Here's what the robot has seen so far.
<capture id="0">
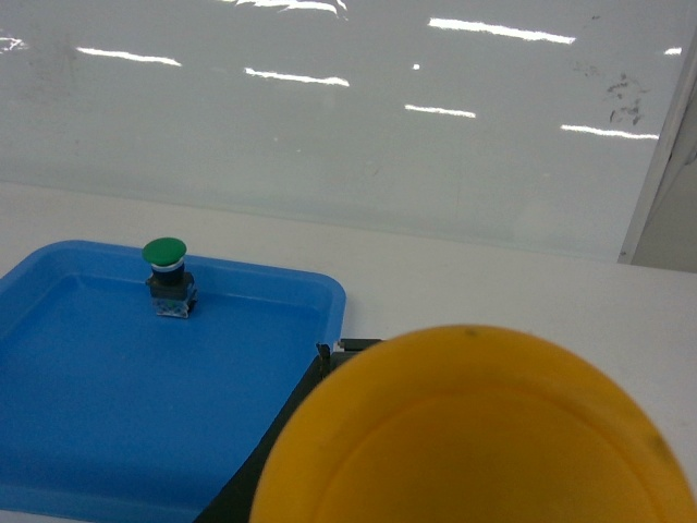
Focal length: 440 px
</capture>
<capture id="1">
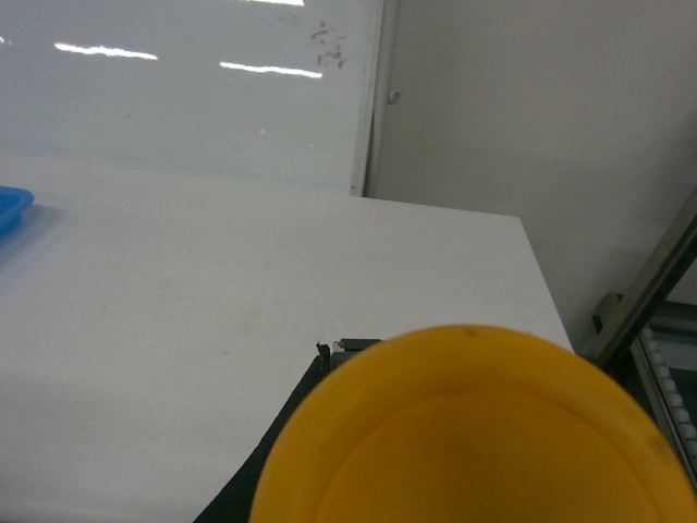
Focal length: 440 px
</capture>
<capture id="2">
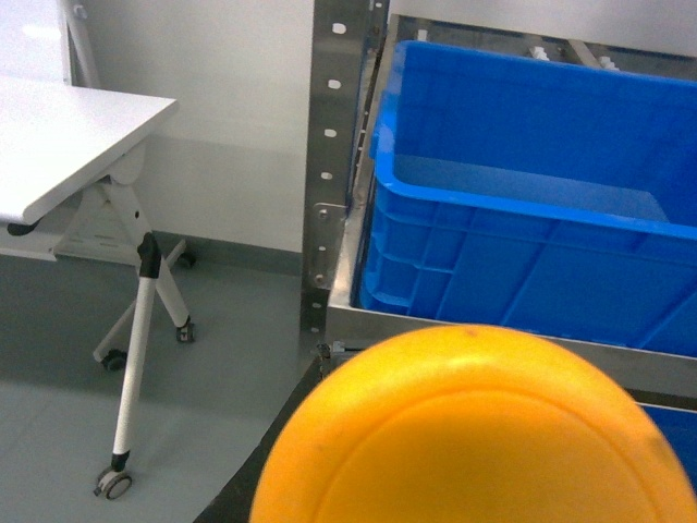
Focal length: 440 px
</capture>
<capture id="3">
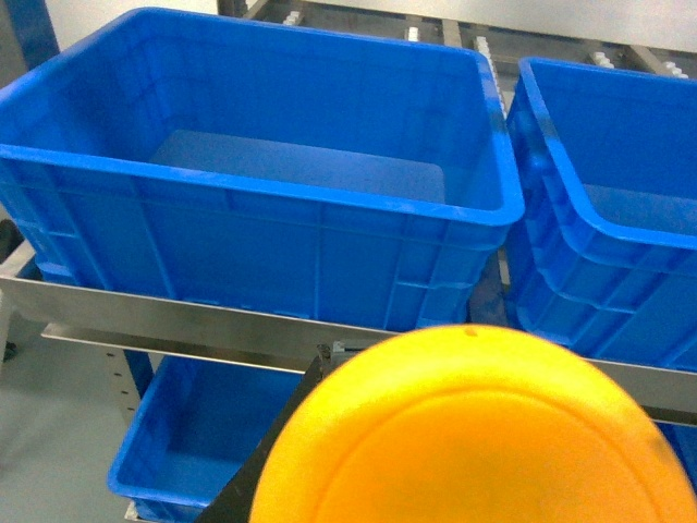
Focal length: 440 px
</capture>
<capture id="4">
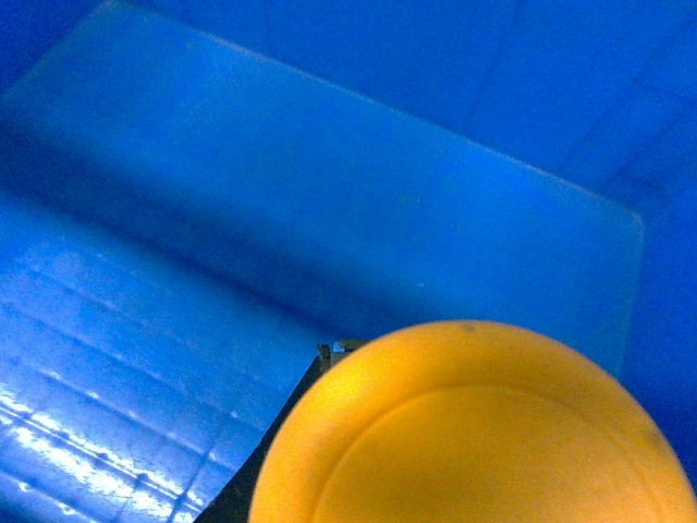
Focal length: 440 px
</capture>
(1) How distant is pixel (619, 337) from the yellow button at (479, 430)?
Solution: 21.7 cm.
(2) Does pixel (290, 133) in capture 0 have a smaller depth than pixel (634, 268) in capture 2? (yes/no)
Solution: No.
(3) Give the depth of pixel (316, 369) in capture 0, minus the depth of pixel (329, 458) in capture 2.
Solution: 3.6 cm.
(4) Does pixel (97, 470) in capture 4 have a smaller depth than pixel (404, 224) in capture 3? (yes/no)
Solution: Yes.
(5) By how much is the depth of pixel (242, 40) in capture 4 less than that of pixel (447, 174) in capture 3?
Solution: 28.5 cm.
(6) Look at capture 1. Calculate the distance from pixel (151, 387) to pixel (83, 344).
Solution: 8.9 cm.
